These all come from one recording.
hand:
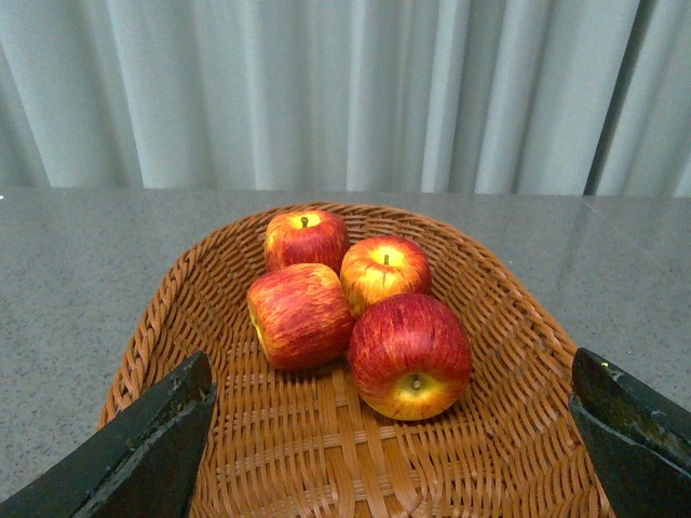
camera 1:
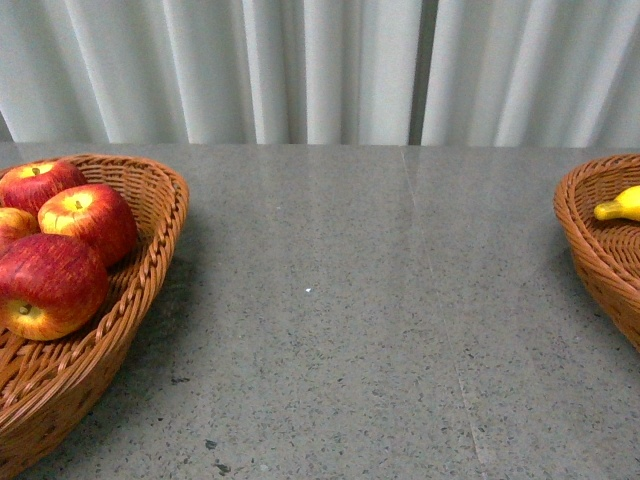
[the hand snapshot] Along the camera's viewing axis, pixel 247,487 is 0.219 m out.
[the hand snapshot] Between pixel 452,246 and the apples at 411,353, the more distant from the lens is pixel 452,246.
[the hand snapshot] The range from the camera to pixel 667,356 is 0.323 m.
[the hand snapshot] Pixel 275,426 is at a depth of 0.253 m.
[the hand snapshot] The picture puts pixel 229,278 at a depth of 0.349 m.
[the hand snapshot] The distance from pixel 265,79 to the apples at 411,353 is 0.463 m.
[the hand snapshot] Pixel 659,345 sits 0.334 m from the camera.
